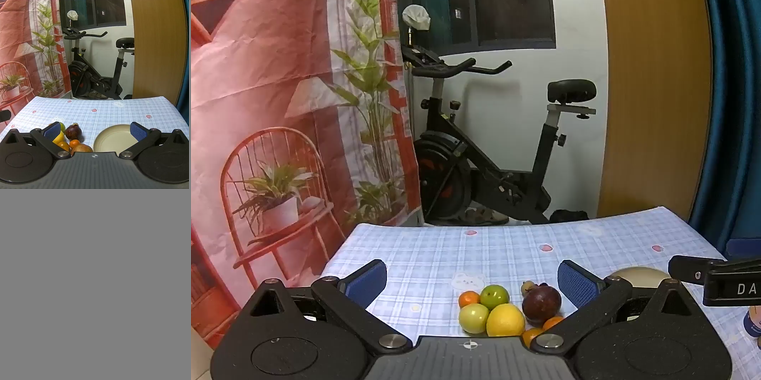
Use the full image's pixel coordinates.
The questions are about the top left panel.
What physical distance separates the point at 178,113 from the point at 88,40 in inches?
54.46

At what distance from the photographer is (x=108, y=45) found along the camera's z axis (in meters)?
1.268

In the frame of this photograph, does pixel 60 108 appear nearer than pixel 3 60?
Yes

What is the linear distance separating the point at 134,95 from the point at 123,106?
0.210 metres

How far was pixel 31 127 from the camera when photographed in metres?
0.449

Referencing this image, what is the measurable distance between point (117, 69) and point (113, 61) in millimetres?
339

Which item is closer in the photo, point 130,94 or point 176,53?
point 176,53

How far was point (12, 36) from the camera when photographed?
652 mm

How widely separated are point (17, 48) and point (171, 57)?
1.166 m

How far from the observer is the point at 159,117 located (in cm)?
43.7

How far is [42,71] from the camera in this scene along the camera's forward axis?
1.034 metres

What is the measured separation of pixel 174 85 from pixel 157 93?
123 millimetres

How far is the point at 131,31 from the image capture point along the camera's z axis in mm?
1021

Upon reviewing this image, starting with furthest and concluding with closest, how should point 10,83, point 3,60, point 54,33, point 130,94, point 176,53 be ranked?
point 130,94 > point 54,33 > point 10,83 > point 3,60 > point 176,53

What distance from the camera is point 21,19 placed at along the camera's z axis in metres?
0.654

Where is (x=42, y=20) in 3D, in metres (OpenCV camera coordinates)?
(-0.539, -0.768, 0.840)

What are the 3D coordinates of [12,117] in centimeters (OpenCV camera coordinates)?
(-81.0, 22.3, 83.1)

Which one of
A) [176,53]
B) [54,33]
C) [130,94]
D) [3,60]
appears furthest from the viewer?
[130,94]

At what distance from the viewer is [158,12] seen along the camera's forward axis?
0.376 metres

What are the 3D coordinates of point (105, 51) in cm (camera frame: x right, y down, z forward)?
(13.8, -55.4, 133.1)

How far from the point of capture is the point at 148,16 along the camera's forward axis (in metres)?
0.420

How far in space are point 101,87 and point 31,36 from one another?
0.953 metres

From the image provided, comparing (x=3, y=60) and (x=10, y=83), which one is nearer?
(x=3, y=60)
